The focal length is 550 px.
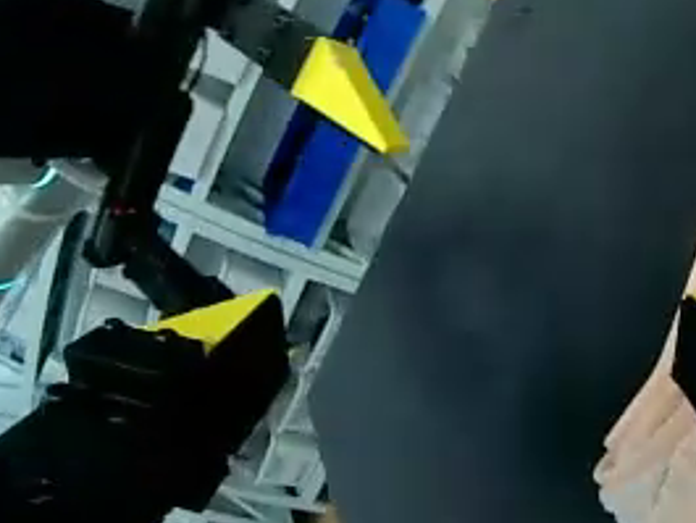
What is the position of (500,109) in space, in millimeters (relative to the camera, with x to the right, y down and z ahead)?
(139, -139, 481)

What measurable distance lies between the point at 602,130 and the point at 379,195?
1.807 m

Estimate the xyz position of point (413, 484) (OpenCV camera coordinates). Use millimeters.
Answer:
(43, 188, 435)

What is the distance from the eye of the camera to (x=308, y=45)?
0.538 feet

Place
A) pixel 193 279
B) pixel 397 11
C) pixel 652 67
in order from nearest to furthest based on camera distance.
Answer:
pixel 193 279 < pixel 652 67 < pixel 397 11

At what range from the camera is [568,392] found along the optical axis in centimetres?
30.3

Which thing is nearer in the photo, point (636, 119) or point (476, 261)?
point (636, 119)

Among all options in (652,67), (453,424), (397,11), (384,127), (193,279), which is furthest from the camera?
(397,11)

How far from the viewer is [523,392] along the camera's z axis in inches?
13.52

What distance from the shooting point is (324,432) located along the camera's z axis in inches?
25.31

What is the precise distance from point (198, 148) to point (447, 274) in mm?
1576

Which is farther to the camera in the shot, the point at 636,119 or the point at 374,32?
the point at 374,32

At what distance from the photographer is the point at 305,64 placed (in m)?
0.166

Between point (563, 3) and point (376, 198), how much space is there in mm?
1713

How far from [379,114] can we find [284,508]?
2573 millimetres

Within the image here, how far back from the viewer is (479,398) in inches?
15.24

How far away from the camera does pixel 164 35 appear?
7.43 inches

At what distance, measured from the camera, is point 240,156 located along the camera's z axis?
2197 mm

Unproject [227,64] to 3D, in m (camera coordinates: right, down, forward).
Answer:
(-0.431, -0.637, 1.773)

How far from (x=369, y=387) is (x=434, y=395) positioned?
0.134m

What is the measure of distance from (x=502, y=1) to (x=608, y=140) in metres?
0.306

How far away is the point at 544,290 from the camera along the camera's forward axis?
35.1 centimetres

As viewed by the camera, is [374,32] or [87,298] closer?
[374,32]
